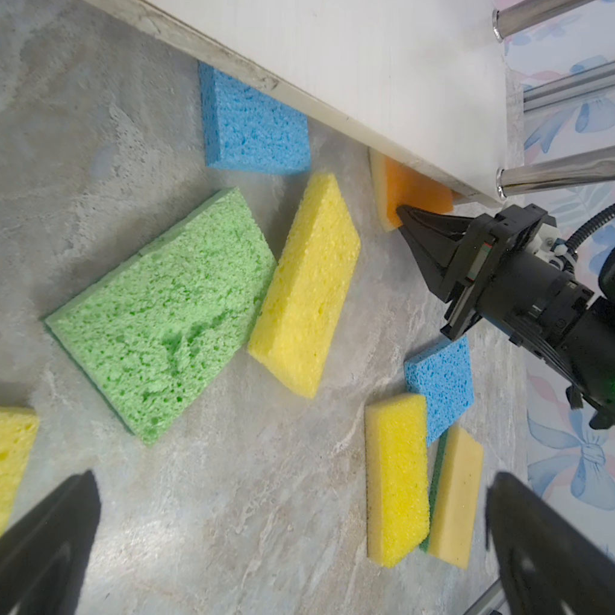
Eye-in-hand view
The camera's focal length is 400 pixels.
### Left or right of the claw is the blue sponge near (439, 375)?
For the blue sponge near (439, 375), it's right.

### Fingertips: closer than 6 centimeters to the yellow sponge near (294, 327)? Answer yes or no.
No.

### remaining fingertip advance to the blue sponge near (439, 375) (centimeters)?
Approx. 25 centimeters.

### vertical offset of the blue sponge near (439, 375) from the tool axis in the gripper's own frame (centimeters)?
Go 19 centimeters down.

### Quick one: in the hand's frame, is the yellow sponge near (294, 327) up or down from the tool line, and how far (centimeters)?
You'd move 5 centimeters down.

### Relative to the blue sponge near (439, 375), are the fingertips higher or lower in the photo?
The fingertips are lower in the photo.

